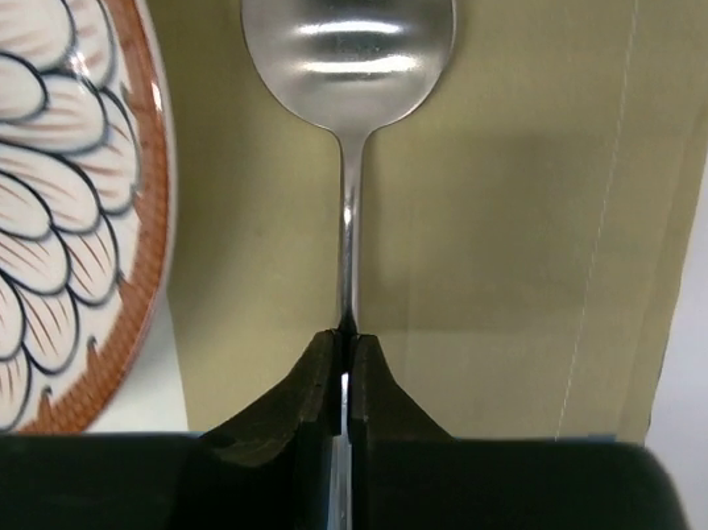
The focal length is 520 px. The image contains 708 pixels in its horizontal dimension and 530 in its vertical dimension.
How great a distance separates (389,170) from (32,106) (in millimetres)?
87

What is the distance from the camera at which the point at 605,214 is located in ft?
0.466

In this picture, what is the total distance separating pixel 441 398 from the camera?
16.5cm

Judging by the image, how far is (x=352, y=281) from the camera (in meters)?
0.146

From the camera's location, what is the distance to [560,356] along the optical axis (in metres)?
0.159

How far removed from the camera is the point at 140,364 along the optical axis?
0.162 m

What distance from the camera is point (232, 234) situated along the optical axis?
14.6 centimetres

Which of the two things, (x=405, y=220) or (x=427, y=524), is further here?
(x=405, y=220)

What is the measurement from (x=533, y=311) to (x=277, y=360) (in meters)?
0.079

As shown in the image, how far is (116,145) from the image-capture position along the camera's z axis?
0.114 meters

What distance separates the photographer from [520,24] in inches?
4.89

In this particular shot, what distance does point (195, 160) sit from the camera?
13.9cm

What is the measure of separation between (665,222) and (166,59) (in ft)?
0.460

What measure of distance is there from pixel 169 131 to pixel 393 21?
5.7 centimetres

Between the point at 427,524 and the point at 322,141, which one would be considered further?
the point at 322,141

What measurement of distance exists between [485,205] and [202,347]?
0.094 m

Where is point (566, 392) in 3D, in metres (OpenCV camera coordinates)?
(0.068, 0.041, 0.163)

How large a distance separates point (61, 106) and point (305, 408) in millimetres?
91

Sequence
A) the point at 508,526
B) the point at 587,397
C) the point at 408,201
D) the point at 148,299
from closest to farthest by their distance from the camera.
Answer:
the point at 508,526, the point at 148,299, the point at 408,201, the point at 587,397

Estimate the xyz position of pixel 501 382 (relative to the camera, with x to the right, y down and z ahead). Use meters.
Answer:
(0.047, 0.038, 0.163)

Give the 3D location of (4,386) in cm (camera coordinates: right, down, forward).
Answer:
(-9.6, 3.3, 14.2)

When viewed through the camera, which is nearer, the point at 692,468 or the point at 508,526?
the point at 508,526

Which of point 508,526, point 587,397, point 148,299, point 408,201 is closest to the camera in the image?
point 508,526
